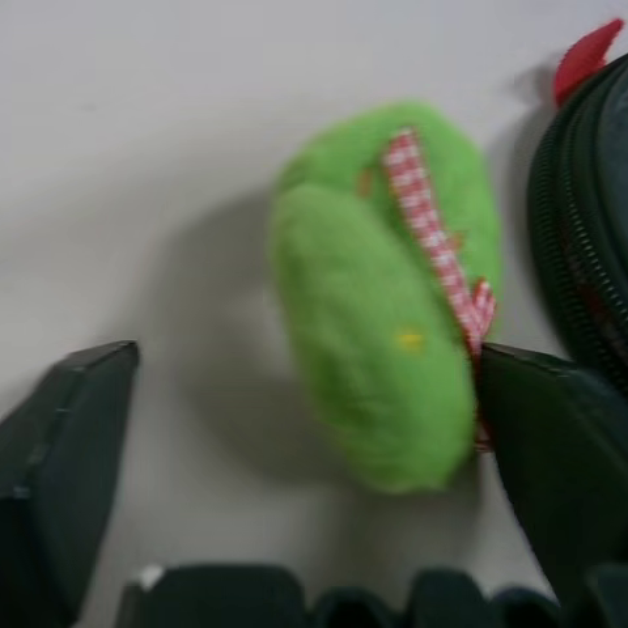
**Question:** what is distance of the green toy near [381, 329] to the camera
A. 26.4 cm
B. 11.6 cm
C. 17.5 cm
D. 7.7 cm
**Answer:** D.

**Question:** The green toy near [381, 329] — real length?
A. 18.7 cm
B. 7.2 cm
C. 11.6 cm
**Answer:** B.

